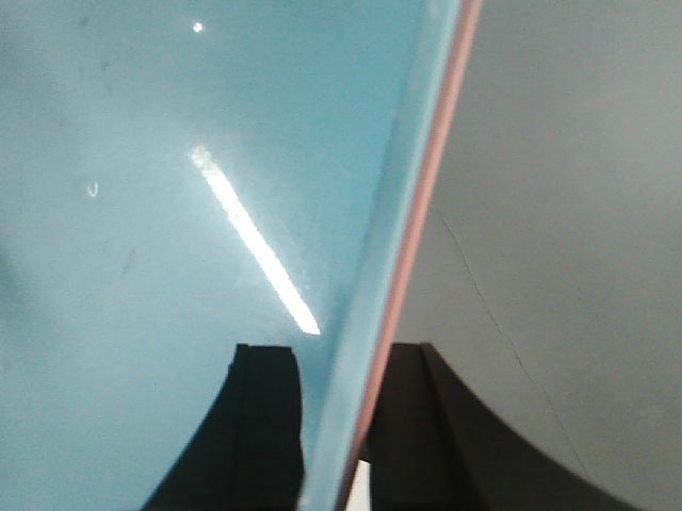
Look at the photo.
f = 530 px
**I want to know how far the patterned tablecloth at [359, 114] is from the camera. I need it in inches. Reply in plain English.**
The camera can't see the patterned tablecloth from here.

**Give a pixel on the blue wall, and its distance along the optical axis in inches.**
[384, 257], 7.0 inches

